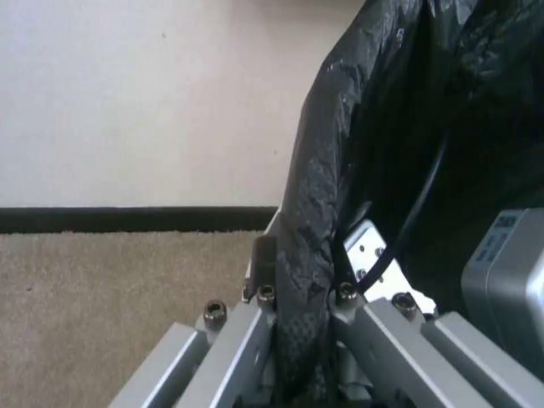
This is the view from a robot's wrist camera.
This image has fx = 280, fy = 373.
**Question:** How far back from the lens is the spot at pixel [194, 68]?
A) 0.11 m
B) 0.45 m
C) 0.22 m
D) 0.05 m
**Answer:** B

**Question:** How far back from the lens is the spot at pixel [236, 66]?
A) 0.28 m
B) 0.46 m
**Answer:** B

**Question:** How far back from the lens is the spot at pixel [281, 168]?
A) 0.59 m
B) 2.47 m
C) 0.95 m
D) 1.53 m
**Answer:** A

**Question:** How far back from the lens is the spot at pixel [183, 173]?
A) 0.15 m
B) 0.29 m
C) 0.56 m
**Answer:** C

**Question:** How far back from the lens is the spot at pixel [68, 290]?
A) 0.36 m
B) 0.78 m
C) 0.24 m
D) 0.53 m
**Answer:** D

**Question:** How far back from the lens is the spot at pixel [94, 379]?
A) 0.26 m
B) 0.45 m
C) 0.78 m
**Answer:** B

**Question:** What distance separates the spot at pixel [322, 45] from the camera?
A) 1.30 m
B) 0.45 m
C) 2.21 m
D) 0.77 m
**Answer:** B

